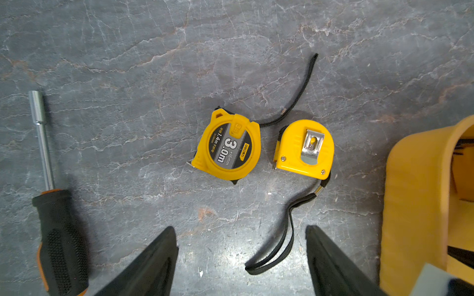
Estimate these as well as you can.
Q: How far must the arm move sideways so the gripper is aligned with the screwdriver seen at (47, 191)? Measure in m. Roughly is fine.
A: Something like 0.18 metres to the left.
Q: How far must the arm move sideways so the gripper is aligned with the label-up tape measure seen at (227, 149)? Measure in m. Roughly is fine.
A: Something like 0.01 metres to the left.
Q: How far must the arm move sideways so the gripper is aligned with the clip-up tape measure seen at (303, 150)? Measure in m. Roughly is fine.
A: Something like 0.06 metres to the right.
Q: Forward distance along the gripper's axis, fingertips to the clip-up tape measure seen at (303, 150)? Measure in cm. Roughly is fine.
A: Roughly 8 centimetres.
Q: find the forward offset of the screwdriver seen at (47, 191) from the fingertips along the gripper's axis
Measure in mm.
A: Approx. 59 millimetres.
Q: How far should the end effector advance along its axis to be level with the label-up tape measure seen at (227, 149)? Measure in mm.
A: 73 millimetres from the fingertips.
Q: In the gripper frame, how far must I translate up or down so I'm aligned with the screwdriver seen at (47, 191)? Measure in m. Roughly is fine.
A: Move 0.02 metres down.
